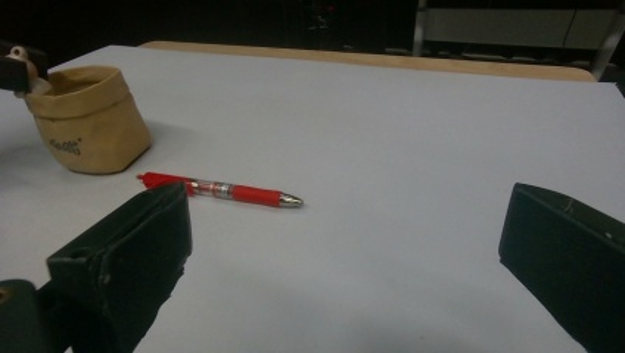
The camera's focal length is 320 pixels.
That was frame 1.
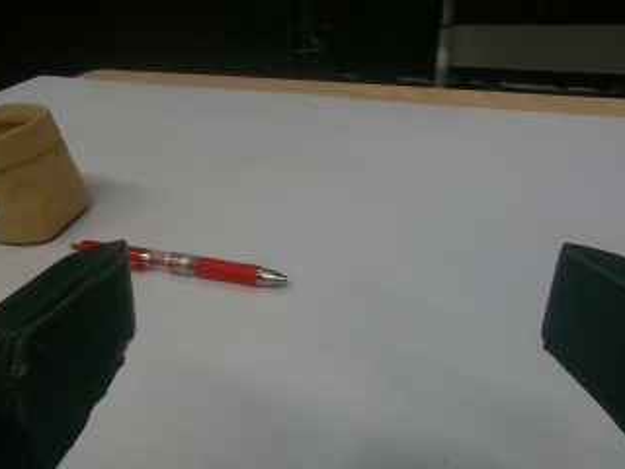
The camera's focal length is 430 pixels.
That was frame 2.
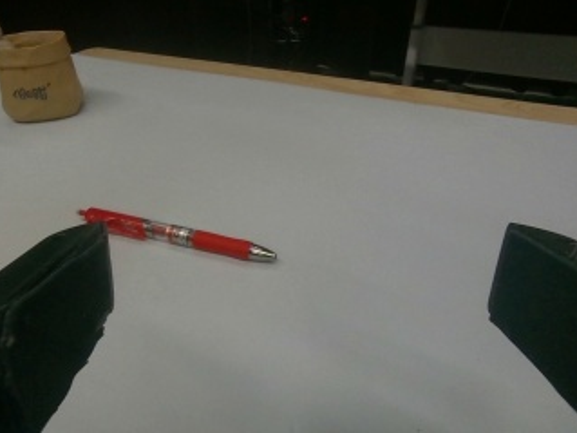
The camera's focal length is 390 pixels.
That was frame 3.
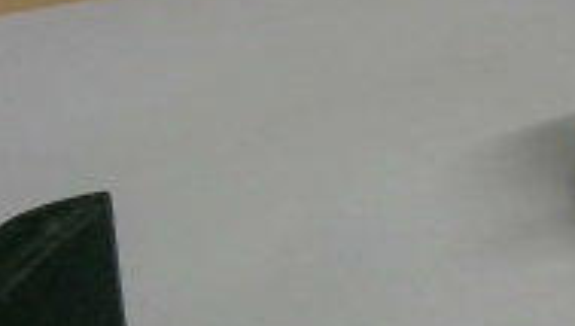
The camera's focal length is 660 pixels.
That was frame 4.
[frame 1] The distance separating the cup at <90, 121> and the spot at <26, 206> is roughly 91 mm.
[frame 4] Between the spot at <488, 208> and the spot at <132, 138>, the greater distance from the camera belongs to the spot at <132, 138>.
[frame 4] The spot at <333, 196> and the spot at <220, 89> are 92 mm apart.
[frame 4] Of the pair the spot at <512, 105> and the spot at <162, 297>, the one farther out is the spot at <512, 105>.
